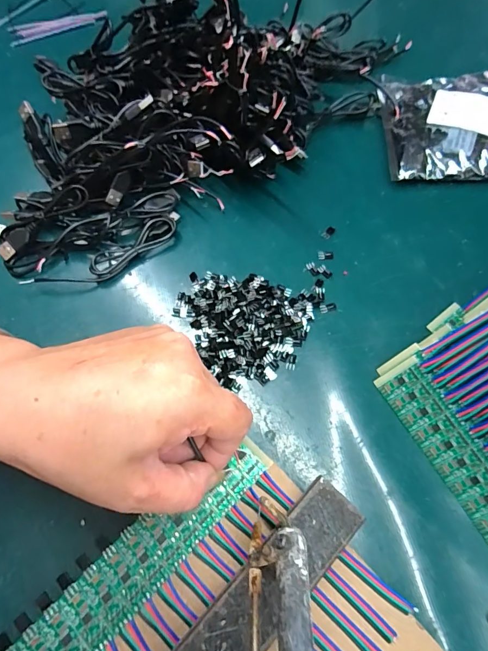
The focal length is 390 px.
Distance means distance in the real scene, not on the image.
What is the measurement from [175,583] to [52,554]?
0.088 metres

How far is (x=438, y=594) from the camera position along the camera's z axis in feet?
0.720

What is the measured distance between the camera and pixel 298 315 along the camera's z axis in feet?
0.971

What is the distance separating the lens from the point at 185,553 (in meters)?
0.201

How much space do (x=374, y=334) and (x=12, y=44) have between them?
51.6 centimetres

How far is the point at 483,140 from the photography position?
13.44 inches

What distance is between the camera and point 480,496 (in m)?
0.235

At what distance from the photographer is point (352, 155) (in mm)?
367

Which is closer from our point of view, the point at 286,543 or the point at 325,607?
the point at 286,543

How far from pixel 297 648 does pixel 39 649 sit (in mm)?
136

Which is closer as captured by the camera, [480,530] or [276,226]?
[480,530]

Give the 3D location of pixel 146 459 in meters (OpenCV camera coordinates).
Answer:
(-0.043, 0.059, 0.169)

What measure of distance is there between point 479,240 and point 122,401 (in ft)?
1.020

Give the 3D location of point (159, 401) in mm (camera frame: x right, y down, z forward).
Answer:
(-34, 31, 157)

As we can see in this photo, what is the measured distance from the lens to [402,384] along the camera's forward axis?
0.265 meters

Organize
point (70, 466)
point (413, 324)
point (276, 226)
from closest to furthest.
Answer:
1. point (70, 466)
2. point (413, 324)
3. point (276, 226)

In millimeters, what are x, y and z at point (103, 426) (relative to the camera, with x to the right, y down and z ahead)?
(-56, 41, 154)

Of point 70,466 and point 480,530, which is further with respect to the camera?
point 480,530

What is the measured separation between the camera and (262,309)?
295 millimetres

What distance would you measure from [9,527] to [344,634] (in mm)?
204

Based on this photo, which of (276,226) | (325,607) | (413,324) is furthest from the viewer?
(276,226)

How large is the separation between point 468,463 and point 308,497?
114 millimetres

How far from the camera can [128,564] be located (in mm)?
199
